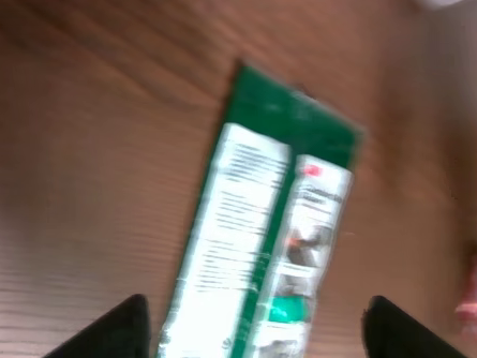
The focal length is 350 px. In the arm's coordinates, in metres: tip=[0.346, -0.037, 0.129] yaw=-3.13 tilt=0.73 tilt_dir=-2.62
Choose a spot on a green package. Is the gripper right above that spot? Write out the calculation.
Green package: pixel (277, 175)
Spot straight below the gripper: (107, 224)
Offset right in the picture ≈ 0.121 m
Offset up in the picture ≈ 0.025 m
Picture right, in the arm's axes = (cos(yaw), sin(yaw)) = (cos(-3.13), sin(-3.13)) = (-1.000, -0.012)
Picture up, in the arm's axes = (-sin(yaw), cos(yaw)) = (0.012, -1.000)
Move = offset right × picture right + offset up × picture up = 0.121 × (-1.000, -0.012) + 0.025 × (0.012, -1.000) = (-0.121, -0.026) m
Goal = tip + move = (0.346, -0.037) + (-0.121, -0.026) = (0.225, -0.063) m
Length of the move = √((-0.121)² + (-0.026)²) = 0.124 m
Lined up (within 0.02 m)? 0.124 ≥ 0.02, so no
